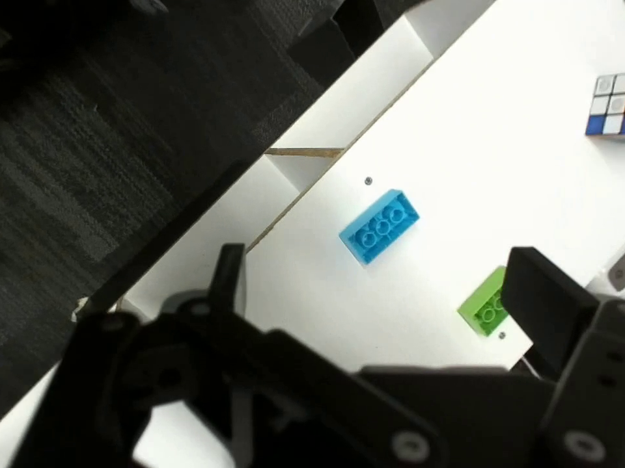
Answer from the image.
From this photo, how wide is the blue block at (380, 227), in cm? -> 4 cm
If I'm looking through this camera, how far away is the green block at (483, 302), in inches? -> 18 in
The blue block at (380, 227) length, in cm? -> 7 cm
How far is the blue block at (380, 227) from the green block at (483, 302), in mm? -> 135 mm
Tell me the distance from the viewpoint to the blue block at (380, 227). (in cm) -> 42 cm
